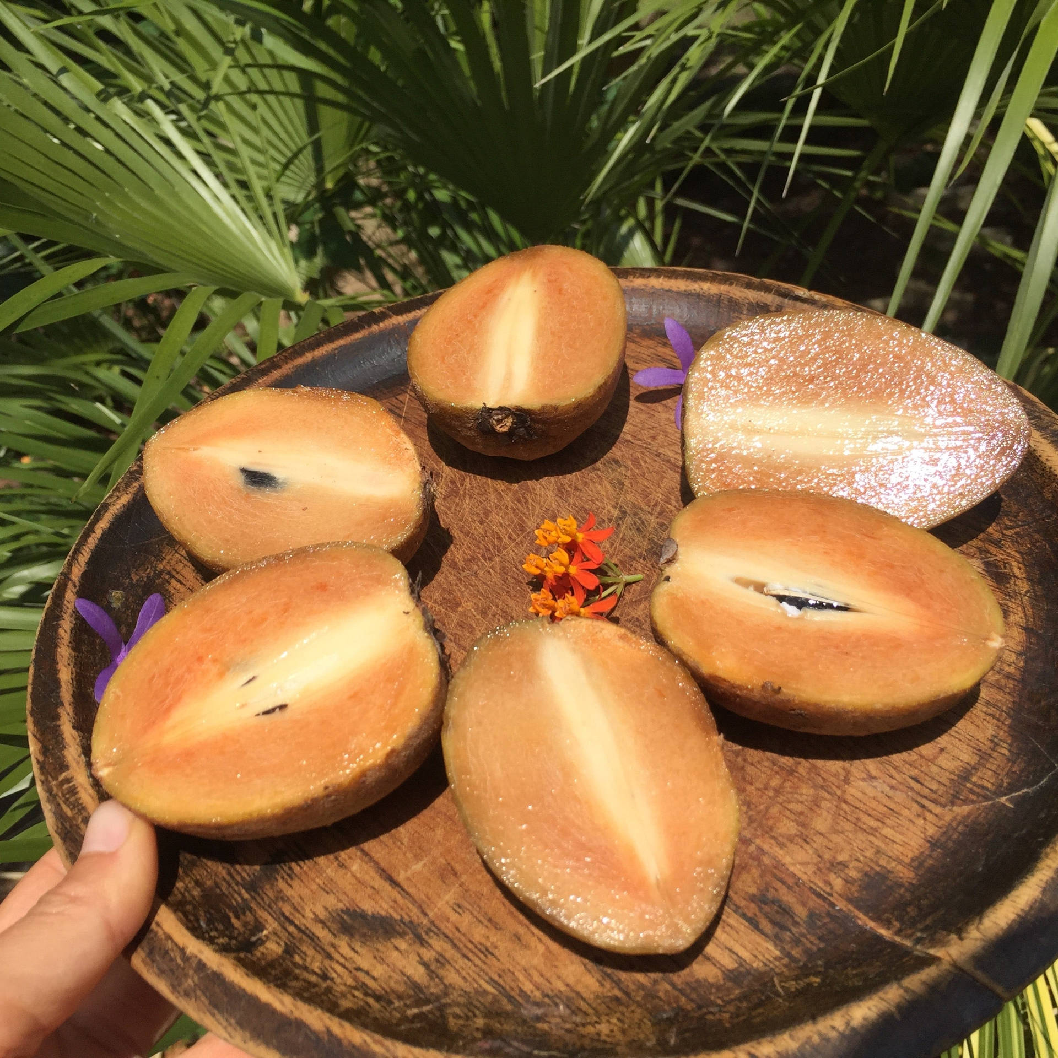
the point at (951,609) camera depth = 271 millimetres
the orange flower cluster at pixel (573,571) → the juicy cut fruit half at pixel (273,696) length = 87 millimetres
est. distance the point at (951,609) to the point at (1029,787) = 47 millimetres
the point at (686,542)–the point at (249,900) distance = 137 millimetres
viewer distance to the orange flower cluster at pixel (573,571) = 302 millimetres
